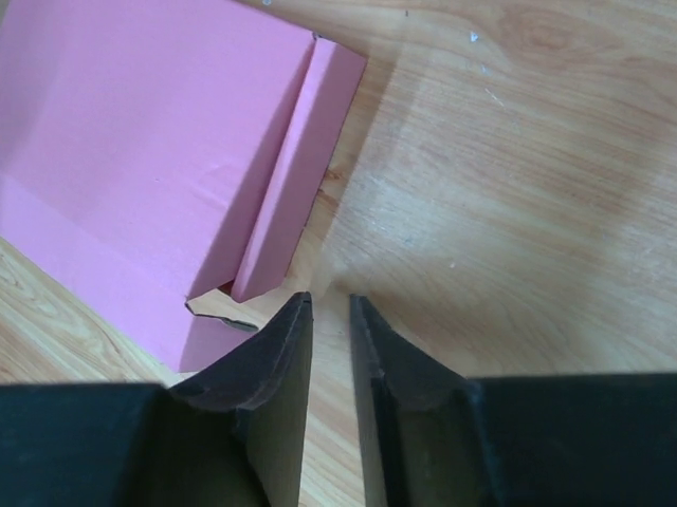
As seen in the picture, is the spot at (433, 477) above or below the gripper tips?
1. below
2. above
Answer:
1
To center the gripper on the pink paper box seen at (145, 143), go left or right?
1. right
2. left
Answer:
2
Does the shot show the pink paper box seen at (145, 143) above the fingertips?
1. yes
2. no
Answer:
1
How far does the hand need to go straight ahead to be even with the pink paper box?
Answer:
2.7 centimetres
